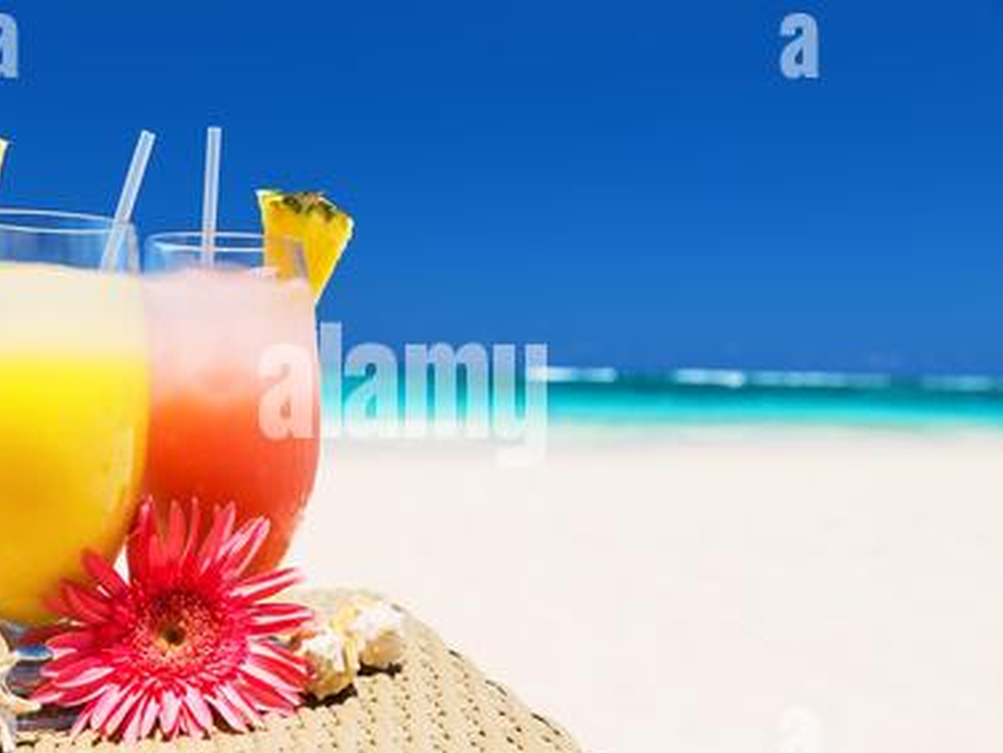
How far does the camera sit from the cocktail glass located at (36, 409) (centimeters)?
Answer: About 81.7 centimeters.
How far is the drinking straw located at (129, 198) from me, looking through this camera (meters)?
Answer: About 0.848 meters.
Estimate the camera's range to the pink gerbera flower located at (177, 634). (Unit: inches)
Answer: About 32.4 inches.
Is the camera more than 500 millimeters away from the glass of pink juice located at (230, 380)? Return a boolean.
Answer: True
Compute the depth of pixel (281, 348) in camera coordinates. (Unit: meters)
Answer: About 0.890 meters.
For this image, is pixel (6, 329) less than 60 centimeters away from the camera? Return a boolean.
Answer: False
